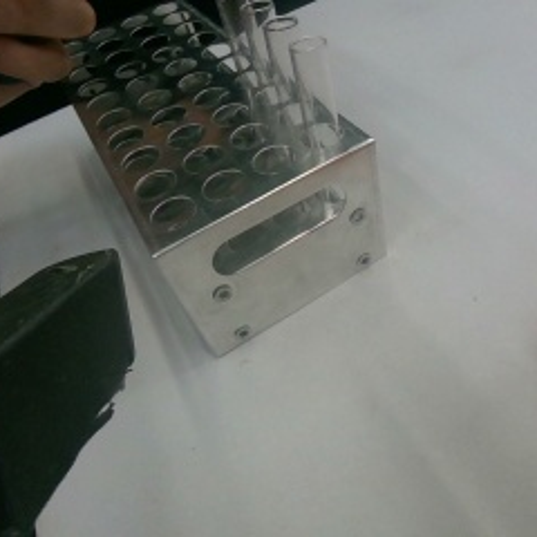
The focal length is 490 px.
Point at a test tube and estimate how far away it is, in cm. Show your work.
Location: (309, 48)
Endpoints: (306, 37), (326, 153)
Size in pixels = sqrt((326 - 306)**2 + (153 - 37)**2) = 118 px
Physical size ~ 4.5 cm
Distance = focal length * physical size / size in pixels = 490 * 4.5 / 118 = 18.7 cm
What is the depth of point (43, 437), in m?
0.06
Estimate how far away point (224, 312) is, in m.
0.22
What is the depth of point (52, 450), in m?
0.07
